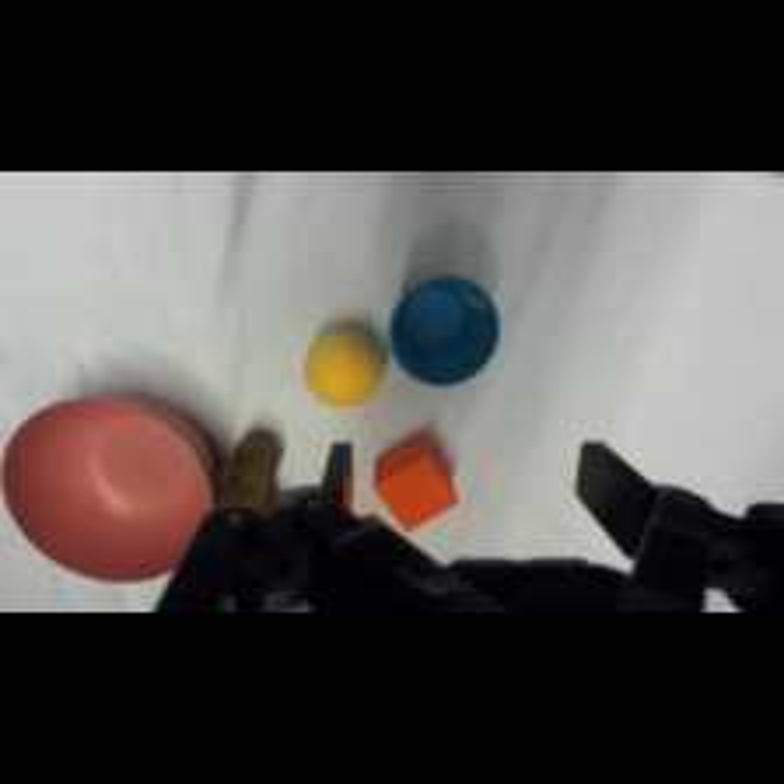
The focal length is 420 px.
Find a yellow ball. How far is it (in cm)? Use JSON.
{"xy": [341, 365], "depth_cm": 33.1}
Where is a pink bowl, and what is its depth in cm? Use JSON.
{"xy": [113, 491], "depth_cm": 41.7}
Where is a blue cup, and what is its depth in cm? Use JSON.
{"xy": [446, 330], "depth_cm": 38.2}
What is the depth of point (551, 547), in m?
0.46
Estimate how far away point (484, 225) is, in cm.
36.0
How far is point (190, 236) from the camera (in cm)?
35.6
